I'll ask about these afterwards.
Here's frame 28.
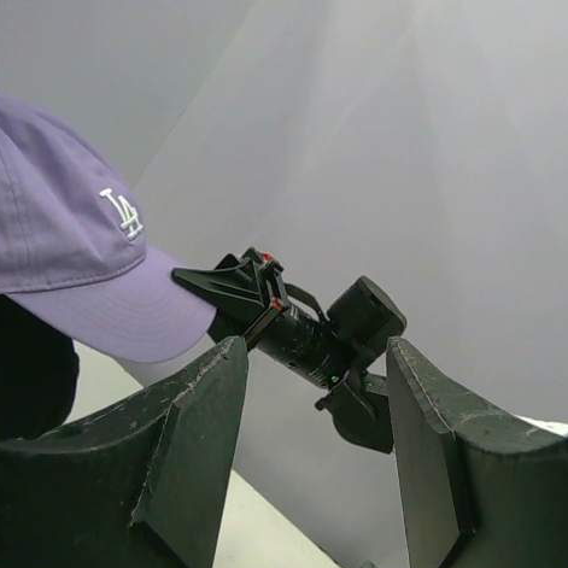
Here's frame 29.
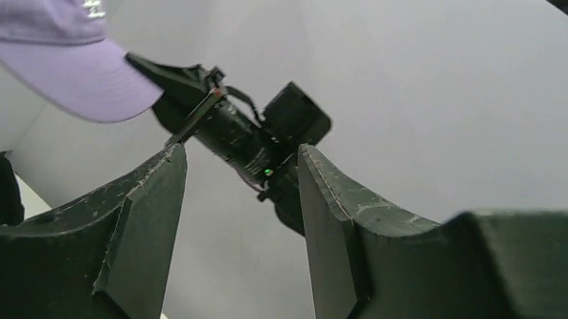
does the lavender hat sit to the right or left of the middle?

left

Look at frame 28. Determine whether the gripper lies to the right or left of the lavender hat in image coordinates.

right

